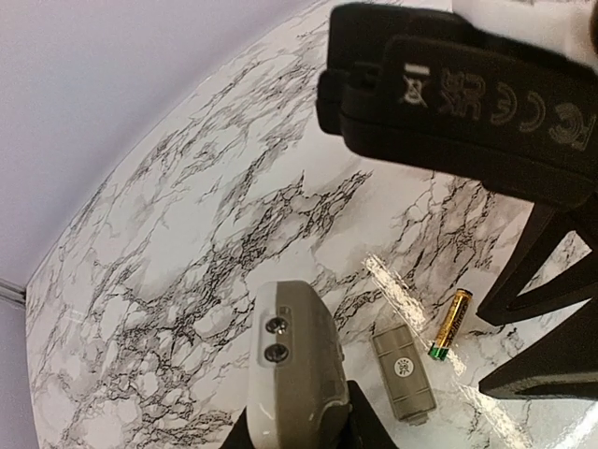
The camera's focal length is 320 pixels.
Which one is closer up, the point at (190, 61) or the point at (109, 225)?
the point at (109, 225)

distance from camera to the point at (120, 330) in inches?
approx. 10.7 inches

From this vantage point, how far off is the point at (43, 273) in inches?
approx. 16.3 inches

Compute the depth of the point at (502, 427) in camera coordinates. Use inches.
approx. 5.0 inches

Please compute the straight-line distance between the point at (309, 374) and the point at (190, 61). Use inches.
approx. 19.6 inches

